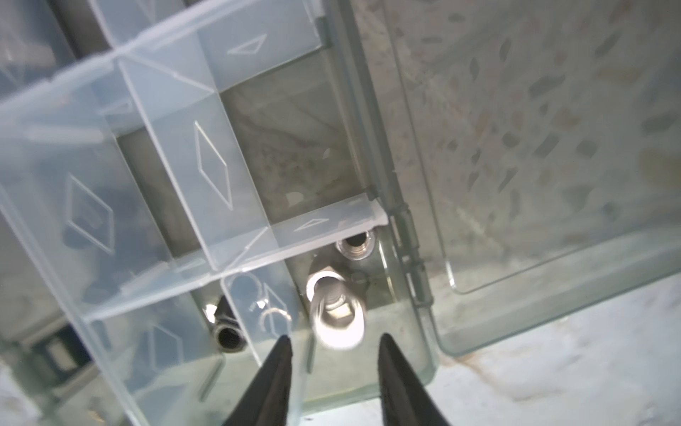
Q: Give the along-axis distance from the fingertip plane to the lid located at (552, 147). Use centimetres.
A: Roughly 6.3 centimetres
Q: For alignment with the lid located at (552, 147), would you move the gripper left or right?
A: Right
